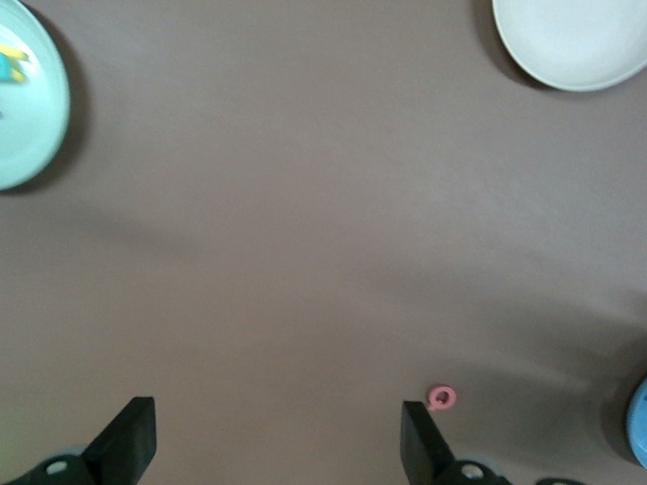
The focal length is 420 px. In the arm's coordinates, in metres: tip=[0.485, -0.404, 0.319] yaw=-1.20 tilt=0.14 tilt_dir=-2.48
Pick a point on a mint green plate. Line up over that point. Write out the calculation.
Mint green plate: at (5, 150)
Where the gripper would land: (284, 256)
Gap right in the image ≈ -0.286 m
Gap up in the image ≈ 0.124 m
Image right, in the arm's axes = (cos(yaw), sin(yaw)) = (cos(-1.20), sin(-1.20)) = (0.362, -0.932)
Image up, in the arm's axes = (-sin(yaw), cos(yaw)) = (0.932, 0.362)
Move = gap right × image right + gap up × image up = -0.286 × (0.362, -0.932) + 0.124 × (0.932, 0.362) = (0.012, 0.311) m
Goal = tip + move = (0.485, -0.404) + (0.012, 0.311) = (0.497, -0.093) m
Distance to move = √(0.012² + 0.311²) = 0.311 m
Lined up already (within 0.02 m)? 0.311 ≥ 0.02, so no
